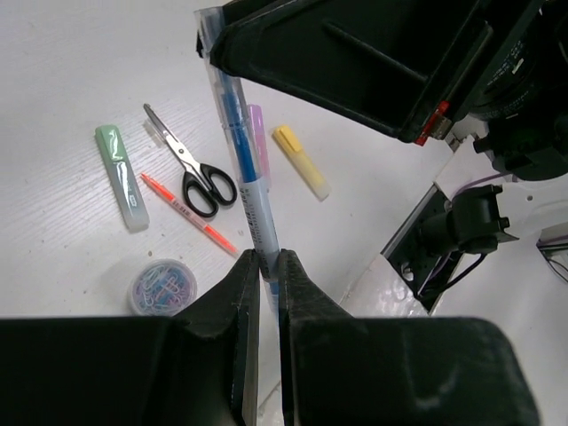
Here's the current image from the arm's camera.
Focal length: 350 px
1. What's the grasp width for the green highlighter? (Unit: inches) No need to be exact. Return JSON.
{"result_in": 1}
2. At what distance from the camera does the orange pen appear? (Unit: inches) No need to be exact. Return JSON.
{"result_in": 15}
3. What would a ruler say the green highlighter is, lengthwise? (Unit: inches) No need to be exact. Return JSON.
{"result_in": 5}
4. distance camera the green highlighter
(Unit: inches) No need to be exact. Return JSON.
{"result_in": 15}
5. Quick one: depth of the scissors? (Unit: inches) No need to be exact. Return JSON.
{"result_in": 16}
